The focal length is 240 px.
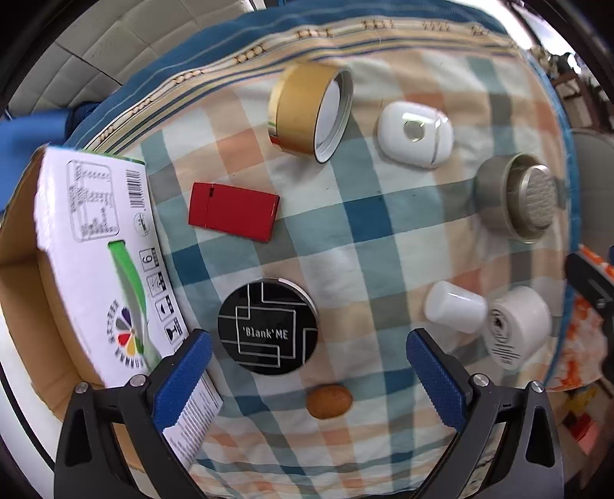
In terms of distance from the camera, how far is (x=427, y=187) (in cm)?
14.4

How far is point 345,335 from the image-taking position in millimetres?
171

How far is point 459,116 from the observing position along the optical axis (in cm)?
12.1

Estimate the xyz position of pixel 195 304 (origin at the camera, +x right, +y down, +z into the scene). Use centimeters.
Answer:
(-9.1, 3.5, 17.3)

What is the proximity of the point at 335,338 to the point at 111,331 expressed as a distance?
0.155 meters

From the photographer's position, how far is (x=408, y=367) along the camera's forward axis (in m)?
0.175

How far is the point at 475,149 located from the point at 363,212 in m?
0.104

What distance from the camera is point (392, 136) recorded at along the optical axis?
0.438 ft

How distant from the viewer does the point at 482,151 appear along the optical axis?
0.419 ft

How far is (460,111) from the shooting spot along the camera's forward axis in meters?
0.119

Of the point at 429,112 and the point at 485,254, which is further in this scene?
the point at 485,254

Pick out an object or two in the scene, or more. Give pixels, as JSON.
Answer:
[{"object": "brown cardboard box", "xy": [96, 246]}]

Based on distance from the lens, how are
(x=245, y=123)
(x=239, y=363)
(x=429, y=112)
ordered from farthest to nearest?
(x=239, y=363) > (x=245, y=123) > (x=429, y=112)

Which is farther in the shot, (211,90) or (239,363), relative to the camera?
(239,363)

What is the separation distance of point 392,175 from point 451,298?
9.6 cm

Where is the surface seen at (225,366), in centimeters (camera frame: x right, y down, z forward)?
(-7.2, 9.2, 18.3)

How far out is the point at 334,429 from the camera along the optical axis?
0.636 ft

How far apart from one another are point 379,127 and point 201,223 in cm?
14.2
